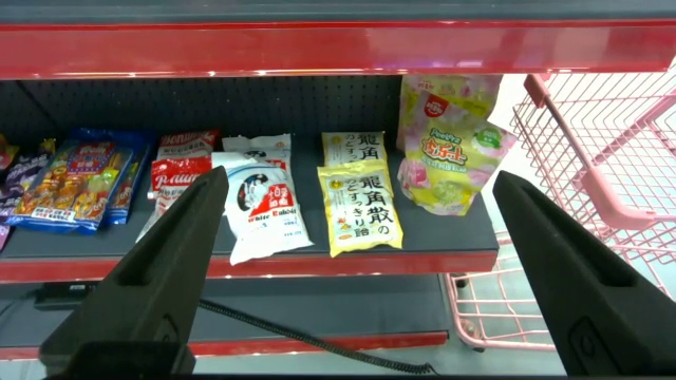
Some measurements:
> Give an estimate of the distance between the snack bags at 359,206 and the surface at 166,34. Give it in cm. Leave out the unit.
42
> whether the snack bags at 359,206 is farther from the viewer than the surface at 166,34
Yep.
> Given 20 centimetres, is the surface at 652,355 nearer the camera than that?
Yep.
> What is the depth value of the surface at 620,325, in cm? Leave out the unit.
7
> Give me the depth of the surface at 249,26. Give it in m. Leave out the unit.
0.25
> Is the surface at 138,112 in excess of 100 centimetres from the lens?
Nope.
